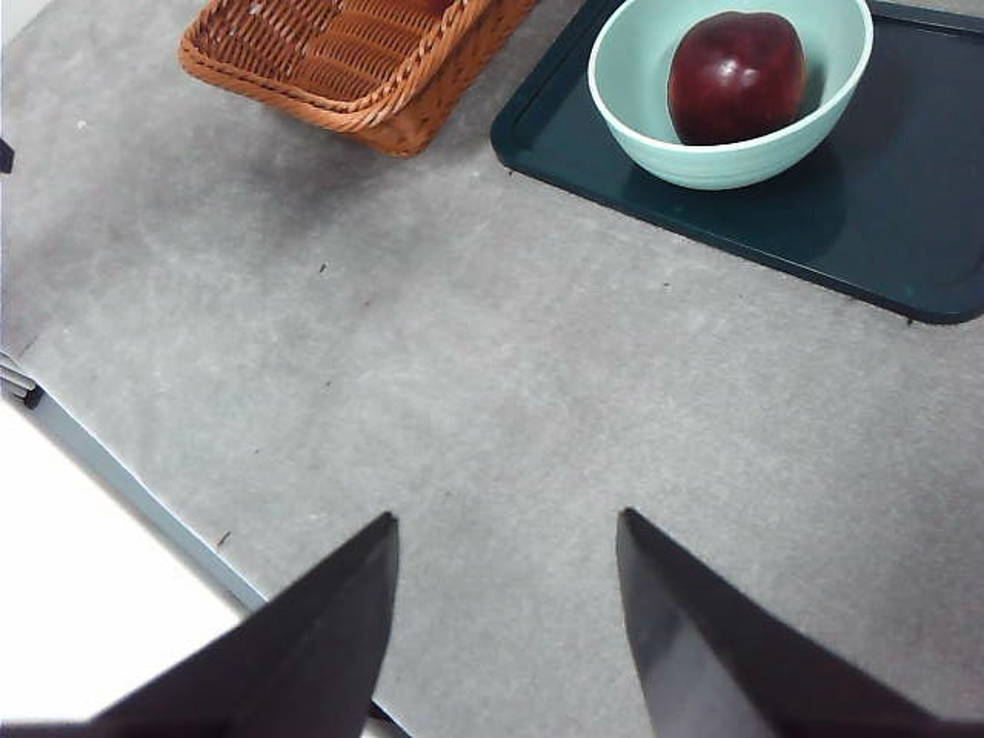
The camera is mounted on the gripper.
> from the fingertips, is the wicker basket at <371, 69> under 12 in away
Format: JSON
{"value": false}
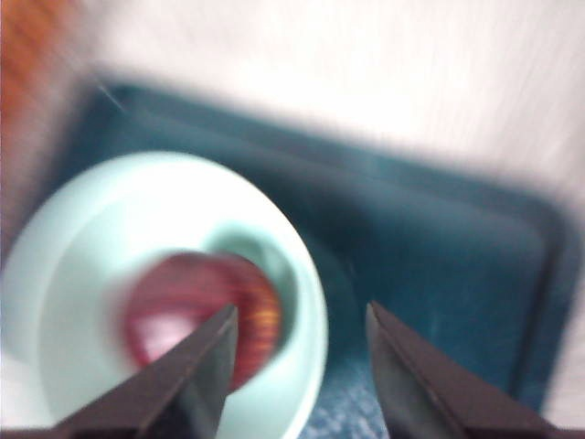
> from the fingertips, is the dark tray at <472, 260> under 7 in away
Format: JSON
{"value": true}
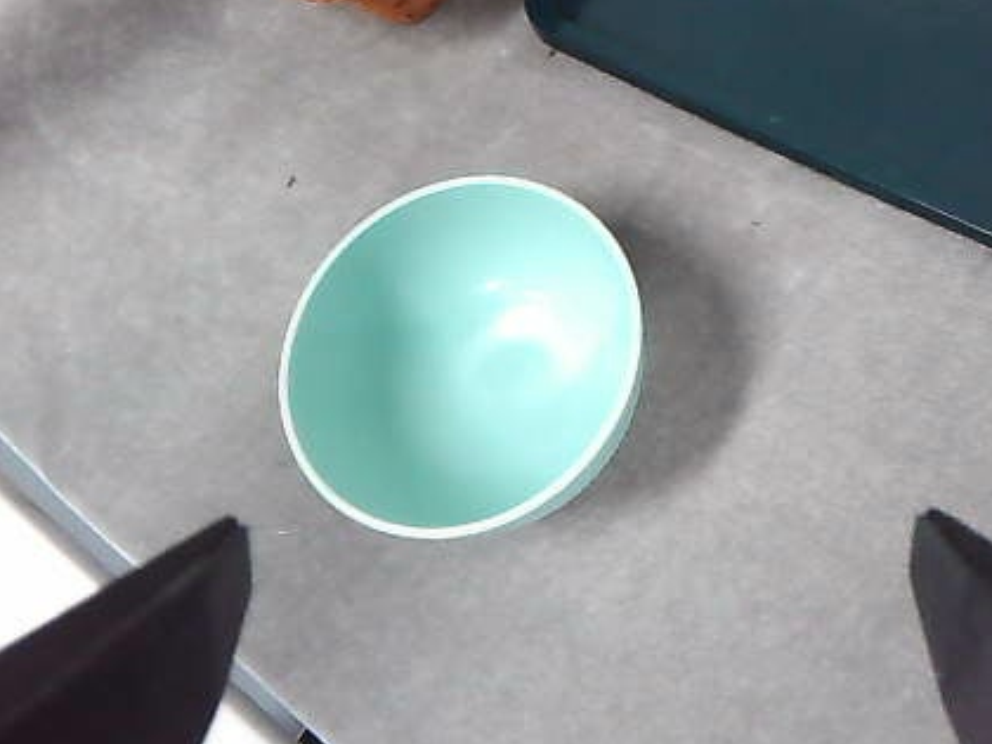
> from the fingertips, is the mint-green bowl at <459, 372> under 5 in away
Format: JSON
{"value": false}
